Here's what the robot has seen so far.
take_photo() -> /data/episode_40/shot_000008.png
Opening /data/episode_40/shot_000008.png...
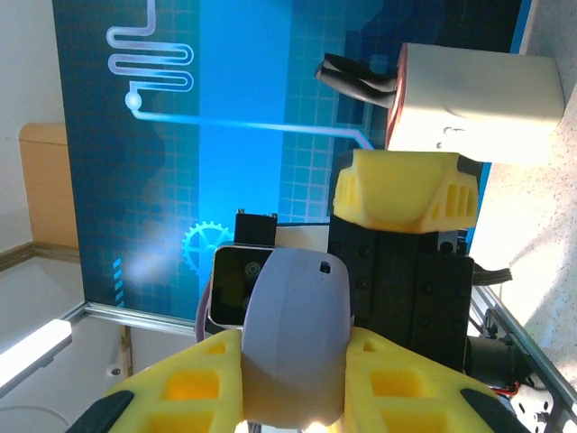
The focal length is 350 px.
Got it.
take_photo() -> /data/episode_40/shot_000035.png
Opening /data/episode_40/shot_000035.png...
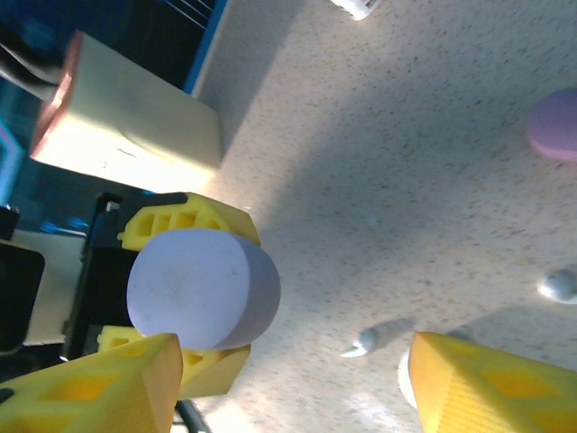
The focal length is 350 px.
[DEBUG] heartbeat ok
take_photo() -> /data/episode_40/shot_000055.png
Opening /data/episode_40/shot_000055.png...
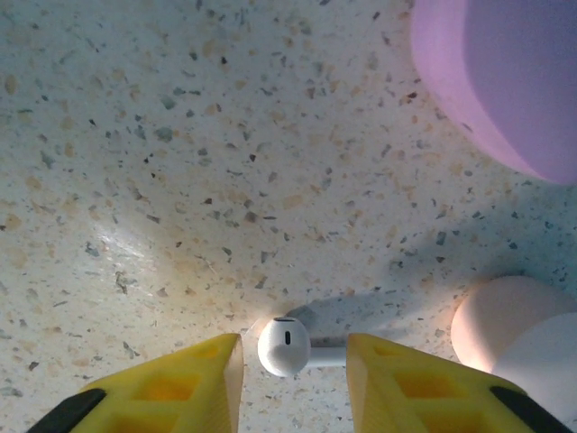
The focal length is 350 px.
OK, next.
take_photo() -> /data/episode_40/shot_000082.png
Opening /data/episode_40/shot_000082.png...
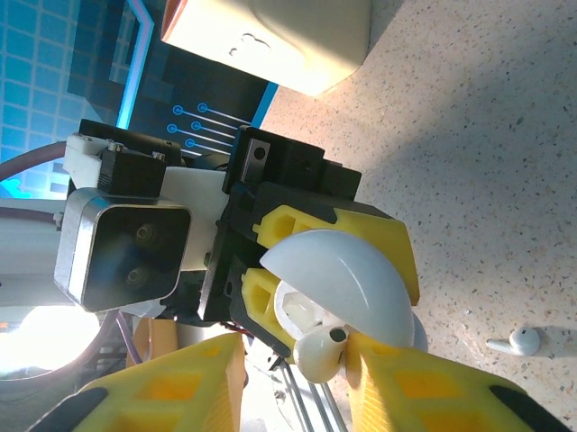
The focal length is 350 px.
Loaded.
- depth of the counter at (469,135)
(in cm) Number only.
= 27.9
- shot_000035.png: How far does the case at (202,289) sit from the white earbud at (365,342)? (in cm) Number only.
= 19.9
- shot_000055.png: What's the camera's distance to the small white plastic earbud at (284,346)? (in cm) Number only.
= 10.1
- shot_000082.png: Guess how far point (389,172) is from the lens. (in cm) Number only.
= 34.4
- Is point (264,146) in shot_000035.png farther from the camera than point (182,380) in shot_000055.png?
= yes
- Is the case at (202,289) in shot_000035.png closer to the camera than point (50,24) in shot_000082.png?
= yes
